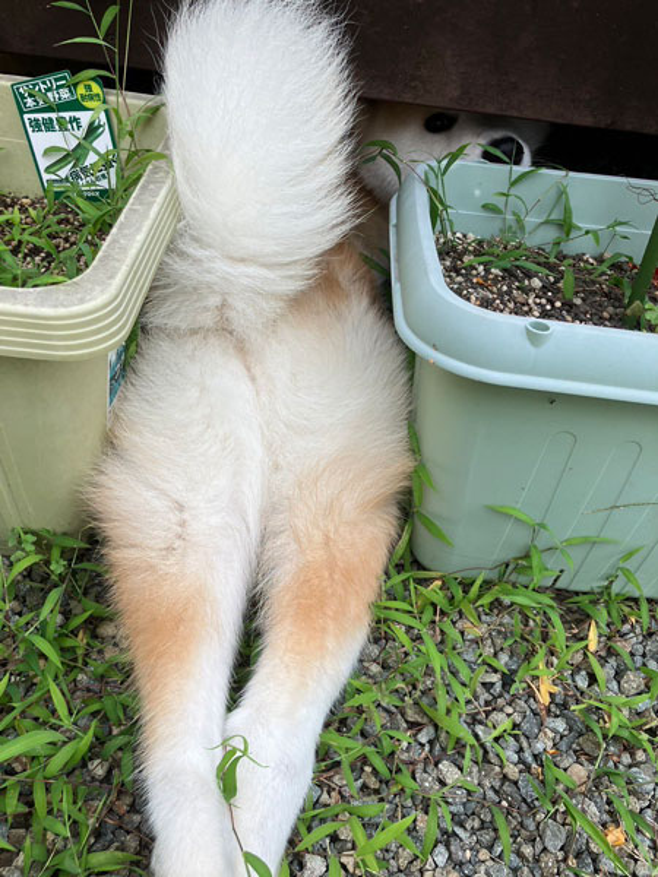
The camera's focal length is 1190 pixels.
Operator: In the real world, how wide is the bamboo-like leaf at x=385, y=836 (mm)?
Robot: 8 mm
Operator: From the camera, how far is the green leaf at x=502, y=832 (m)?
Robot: 0.70 m
